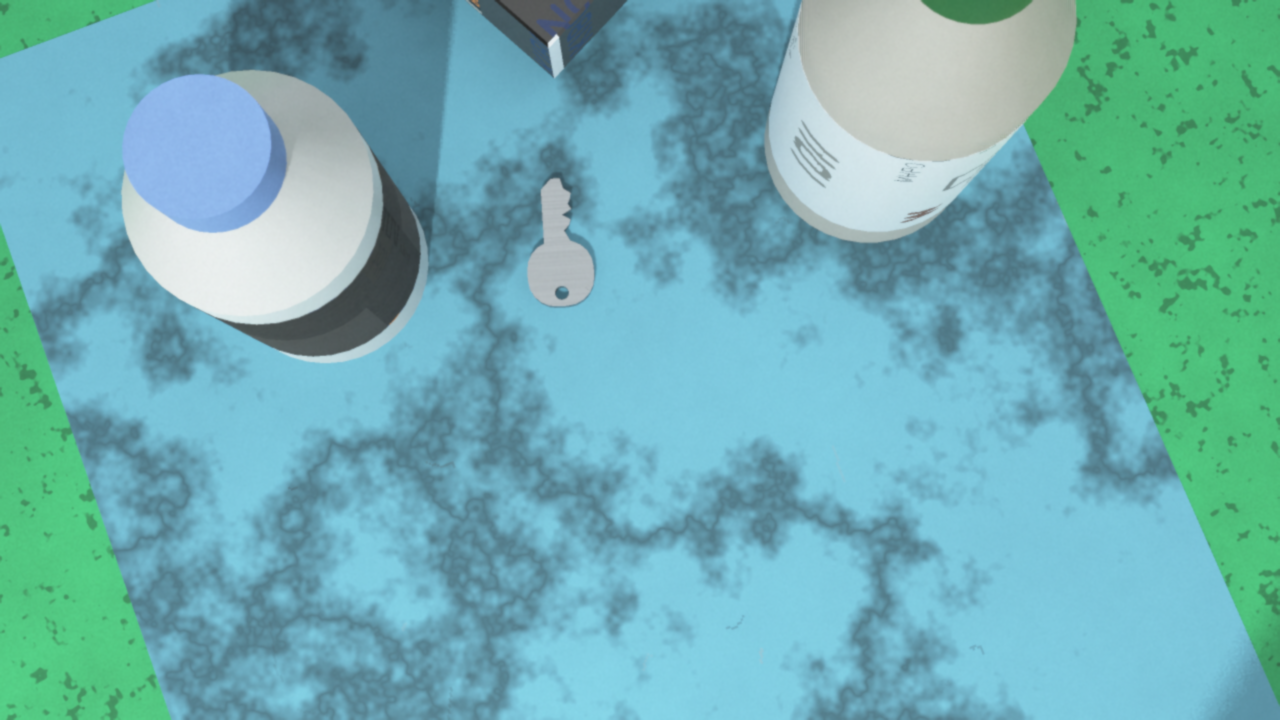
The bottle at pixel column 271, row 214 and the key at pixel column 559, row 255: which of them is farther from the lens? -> key
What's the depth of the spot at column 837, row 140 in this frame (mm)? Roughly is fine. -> 334
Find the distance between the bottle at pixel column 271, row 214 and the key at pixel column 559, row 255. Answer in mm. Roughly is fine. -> 118
